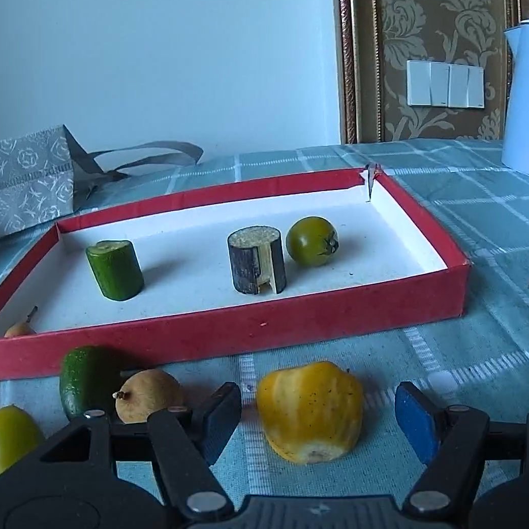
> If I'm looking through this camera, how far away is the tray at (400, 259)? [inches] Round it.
Roughly 10 inches.
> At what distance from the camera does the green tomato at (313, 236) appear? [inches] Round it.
Close to 10 inches.
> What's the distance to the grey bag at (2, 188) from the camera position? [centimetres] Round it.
Maybe 35 centimetres.
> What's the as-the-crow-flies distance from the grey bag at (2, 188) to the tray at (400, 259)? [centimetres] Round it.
Approximately 49 centimetres.
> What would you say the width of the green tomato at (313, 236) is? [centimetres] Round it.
Approximately 3 centimetres.
